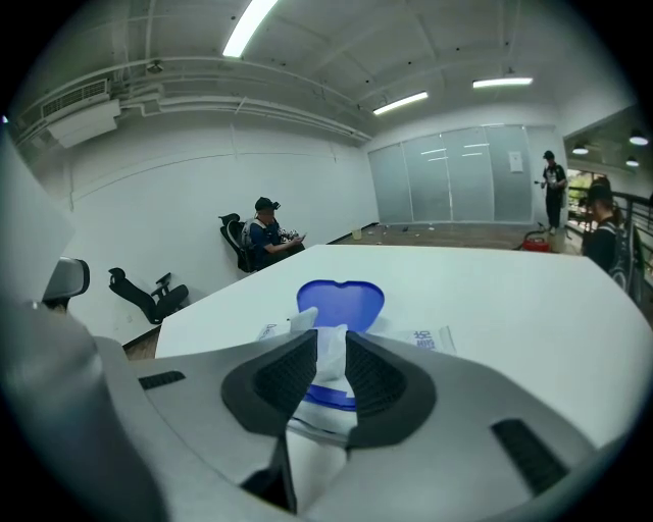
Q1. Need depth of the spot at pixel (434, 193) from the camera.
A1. 320.8 centimetres.

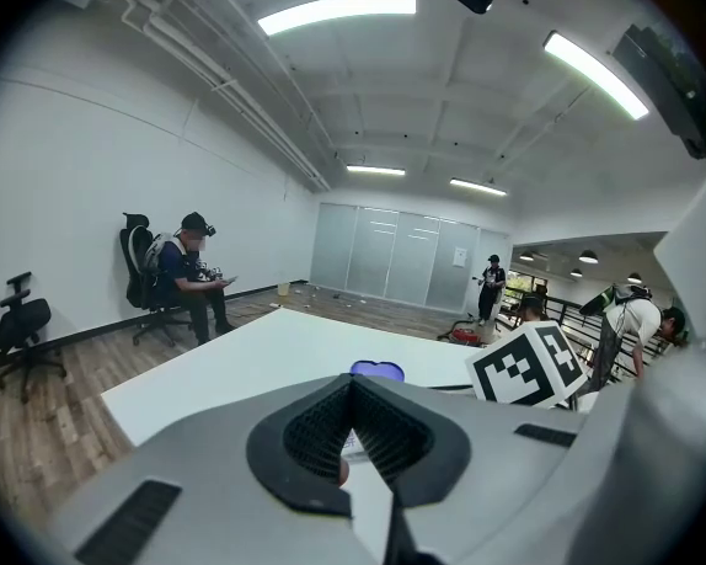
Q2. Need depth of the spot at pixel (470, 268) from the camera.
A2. 413.9 centimetres.

